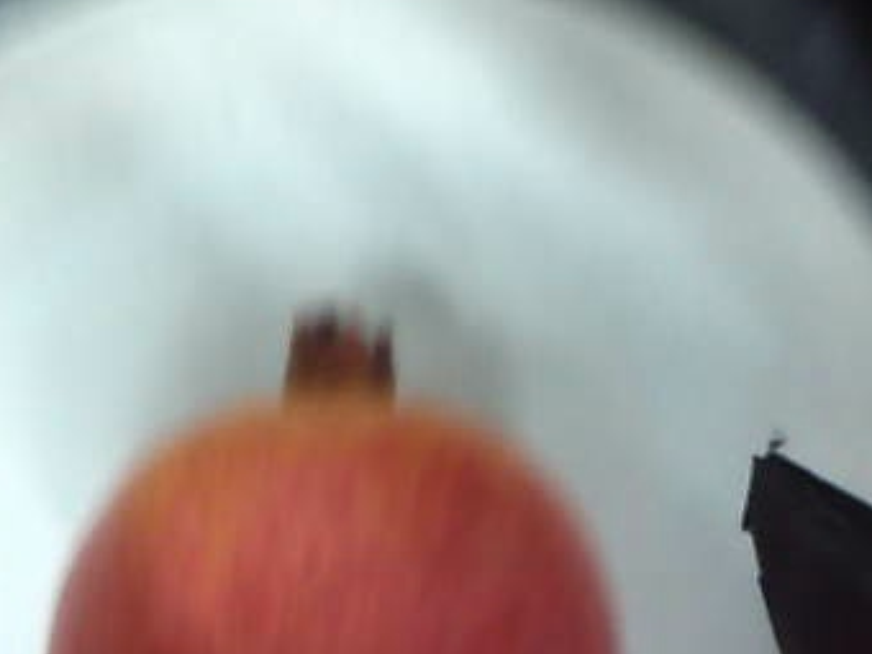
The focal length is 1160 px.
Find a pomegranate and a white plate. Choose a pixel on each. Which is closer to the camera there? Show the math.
Pomegranate: pixel (334, 637), depth ≈ 12.1 cm
White plate: pixel (119, 224), depth ≈ 19.7 cm
Comparison: 12.1 < 19.7
Closer: pomegranate
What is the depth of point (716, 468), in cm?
18.9
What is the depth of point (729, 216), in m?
0.193
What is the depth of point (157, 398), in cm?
19.6
